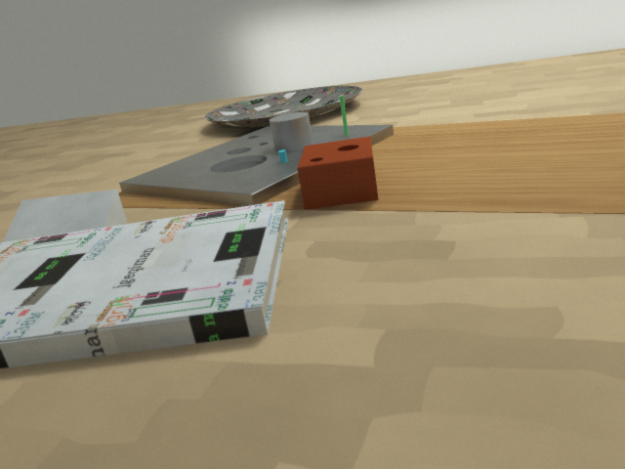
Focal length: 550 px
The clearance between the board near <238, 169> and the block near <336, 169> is 0.01 m.
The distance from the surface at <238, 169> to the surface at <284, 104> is 0.37 m.
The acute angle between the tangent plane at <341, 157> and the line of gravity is 88 degrees.
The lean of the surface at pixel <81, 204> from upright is 59 degrees.
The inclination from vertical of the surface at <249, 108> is 70 degrees.
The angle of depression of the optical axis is 22 degrees.
